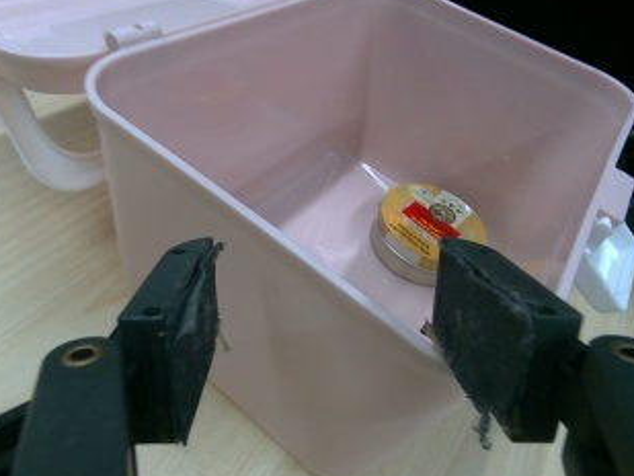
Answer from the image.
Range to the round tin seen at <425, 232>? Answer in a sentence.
From the viewpoint of this photo, the round tin seen at <425, 232> is 28.2 cm away.
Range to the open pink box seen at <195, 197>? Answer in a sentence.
From the viewpoint of this photo, the open pink box seen at <195, 197> is 12.8 cm away.
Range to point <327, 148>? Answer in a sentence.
From the viewpoint of this photo, point <327, 148> is 33.1 cm away.
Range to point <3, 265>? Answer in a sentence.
From the viewpoint of this photo, point <3, 265> is 22.4 cm away.
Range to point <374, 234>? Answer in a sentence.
From the viewpoint of this photo, point <374, 234> is 29.5 cm away.
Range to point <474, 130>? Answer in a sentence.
From the viewpoint of this photo, point <474, 130> is 28.8 cm away.
